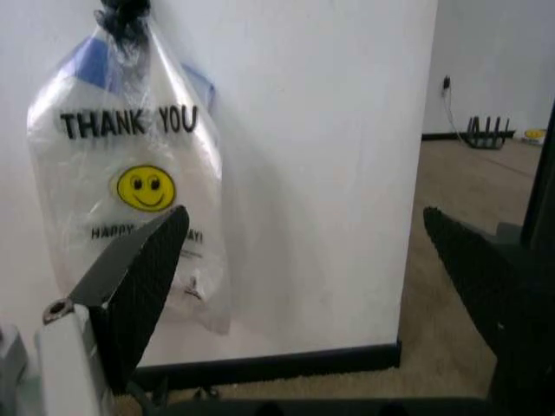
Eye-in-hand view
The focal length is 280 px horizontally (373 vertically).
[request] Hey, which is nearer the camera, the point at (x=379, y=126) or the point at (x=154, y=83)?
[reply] The point at (x=154, y=83)
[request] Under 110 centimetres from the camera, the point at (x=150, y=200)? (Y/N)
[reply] Y
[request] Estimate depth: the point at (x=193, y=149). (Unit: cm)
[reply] 45.5 centimetres
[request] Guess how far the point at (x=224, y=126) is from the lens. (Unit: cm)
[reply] 52.2 centimetres
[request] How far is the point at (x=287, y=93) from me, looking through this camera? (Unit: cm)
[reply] 51.6 centimetres
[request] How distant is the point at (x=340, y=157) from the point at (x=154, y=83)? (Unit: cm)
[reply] 34.4 centimetres
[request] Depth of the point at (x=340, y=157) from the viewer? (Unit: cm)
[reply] 55.4 centimetres
